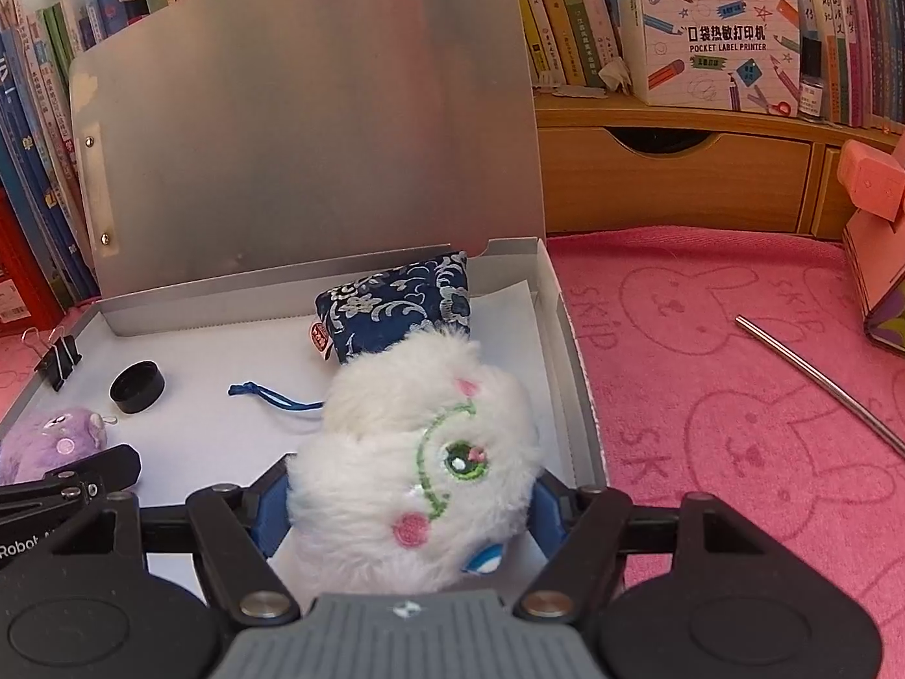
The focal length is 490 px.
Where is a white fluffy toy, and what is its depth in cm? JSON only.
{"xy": [411, 487], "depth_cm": 11.3}
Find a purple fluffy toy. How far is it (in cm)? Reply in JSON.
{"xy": [32, 449], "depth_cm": 17.0}
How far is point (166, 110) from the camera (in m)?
0.255
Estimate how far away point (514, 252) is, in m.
0.242
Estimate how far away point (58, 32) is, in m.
0.230
